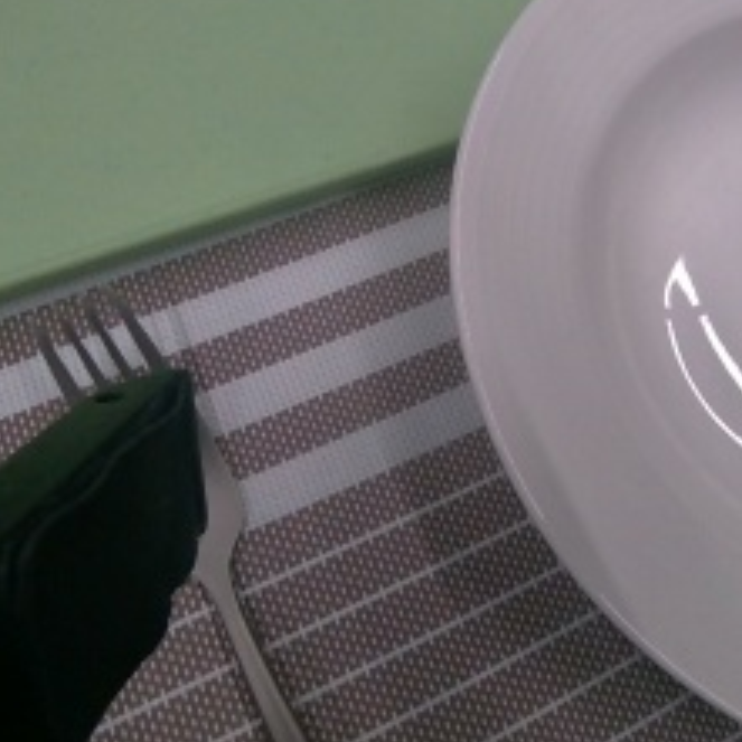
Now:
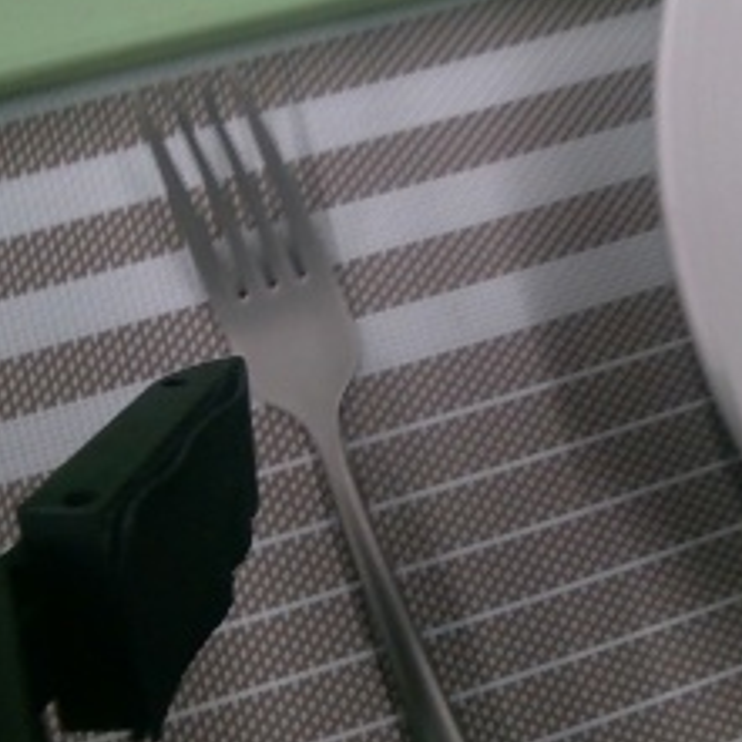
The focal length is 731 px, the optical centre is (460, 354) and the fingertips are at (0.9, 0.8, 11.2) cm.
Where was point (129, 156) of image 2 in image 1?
[29, 365]
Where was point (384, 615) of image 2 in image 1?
out of view
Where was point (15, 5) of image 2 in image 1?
out of view
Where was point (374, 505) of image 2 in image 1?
[268, 644]
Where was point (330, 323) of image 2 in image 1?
[217, 488]
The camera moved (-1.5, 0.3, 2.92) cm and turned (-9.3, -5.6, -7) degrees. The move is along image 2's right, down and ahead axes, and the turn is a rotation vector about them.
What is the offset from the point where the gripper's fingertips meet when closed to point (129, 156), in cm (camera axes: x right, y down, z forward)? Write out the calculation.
Match in image 1: (29, 365)
Lens distortion: small
Without the rotation = (29, 365) rotated by (9.3, 5.6, 7) degrees = (123, 201)
Disparity in y = 201 − 156 = 45 px
Pixels from centre = 201 − 354 = -153 px
Depth = (focal length × move down − pixels from centre × move ahead) / disparity = (731 × 0.3 − (-153) × 2.92) / 45 = (219.3 − (-446.76)) / 45 = 666.06 / 45 = 14.8 cm
Right of the camera = (x − centre x) × depth / focal length = (129 − 460) × 14.8 / 731 = -6.7 cm
Down from the camera = (y − centre y) × depth / focal length = (156 − 354) × 14.8 / 731 = -4.0 cm
Offset = (right, down, depth) − fingertips = (-6.7, -4.0, 14.8) − (0.9, 0.8, 11.2) = (-7.6, -4.8, 3.6) cm
Between the fingers? no
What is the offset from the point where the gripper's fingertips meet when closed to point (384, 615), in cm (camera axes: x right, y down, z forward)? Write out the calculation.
Match in image 1: out of view, so can't triangulate
Estimated depth ≈ 13.6 cm
Right of the camera = (x − centre x) × depth / focal length = (384 − 460) × 13.6 / 731 = -1.4 cm
Down from the camera = (y − centre y) × depth / focal length = (615 − 354) × 13.6 / 731 = 4.9 cm
Offset = (right, down, depth) − fingertips = (-1.4, 4.9, 13.6) − (0.9, 0.8, 11.2) = (-2.3, 4.1, 2.4) cm
Between the fingers? no
